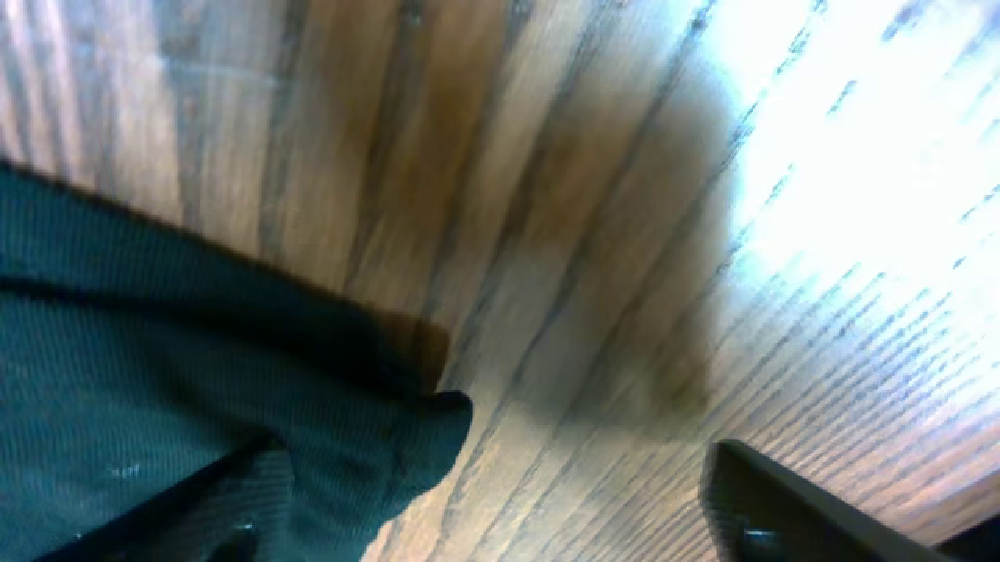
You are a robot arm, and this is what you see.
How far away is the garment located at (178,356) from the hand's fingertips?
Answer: roughly 0.057 m
